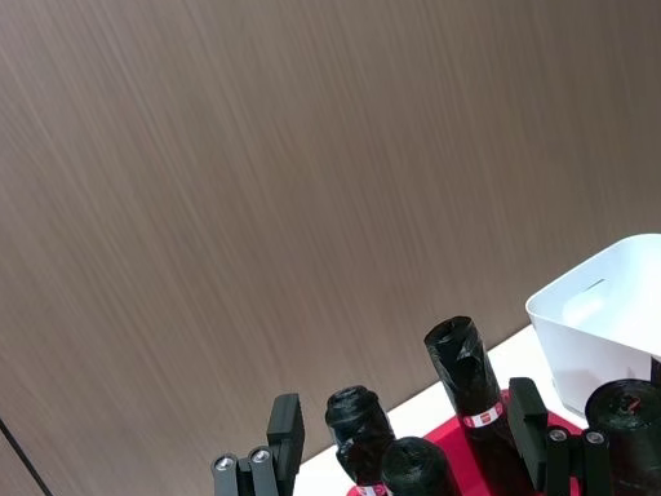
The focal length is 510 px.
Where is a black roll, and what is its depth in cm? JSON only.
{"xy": [417, 475], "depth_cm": 27.2}
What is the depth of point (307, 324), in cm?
55.6
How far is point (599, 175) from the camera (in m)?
0.714
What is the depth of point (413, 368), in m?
0.624
